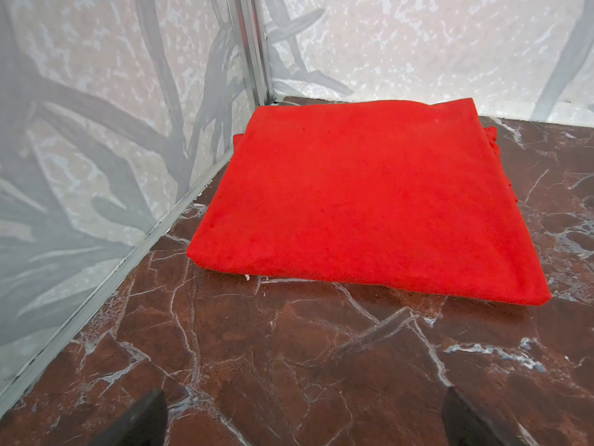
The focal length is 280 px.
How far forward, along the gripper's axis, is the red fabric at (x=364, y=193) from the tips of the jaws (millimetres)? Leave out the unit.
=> 176
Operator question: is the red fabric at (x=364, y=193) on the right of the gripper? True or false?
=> True.
